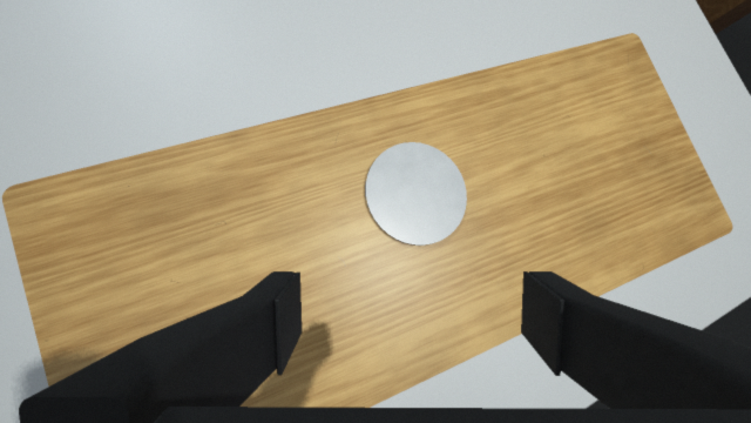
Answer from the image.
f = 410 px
gripper lateral delta to the coaster at (x=415, y=194): Right: 0.02 meters
planar TCP move to point (x=79, y=200): Left: 0.24 meters, then up: 0.02 meters
wrist-cam end effector alignment to point (x=354, y=172): Left: 0.04 meters, then up: 0.04 meters
fingertip distance (point (x=374, y=259)): 0.20 meters
